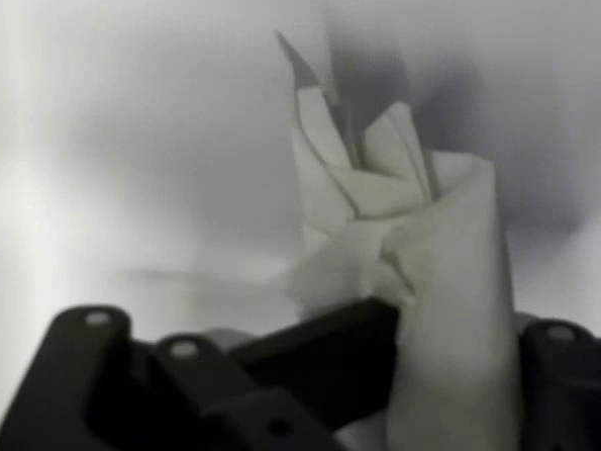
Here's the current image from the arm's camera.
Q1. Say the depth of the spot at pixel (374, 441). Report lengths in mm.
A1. 141 millimeters.

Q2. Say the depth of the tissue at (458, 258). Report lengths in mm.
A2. 137 millimeters.

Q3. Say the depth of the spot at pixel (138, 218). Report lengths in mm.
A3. 171 millimeters.

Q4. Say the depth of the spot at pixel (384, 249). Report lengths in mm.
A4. 143 millimeters.

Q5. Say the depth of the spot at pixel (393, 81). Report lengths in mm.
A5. 178 millimeters.

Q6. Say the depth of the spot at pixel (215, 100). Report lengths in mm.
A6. 169 millimeters.

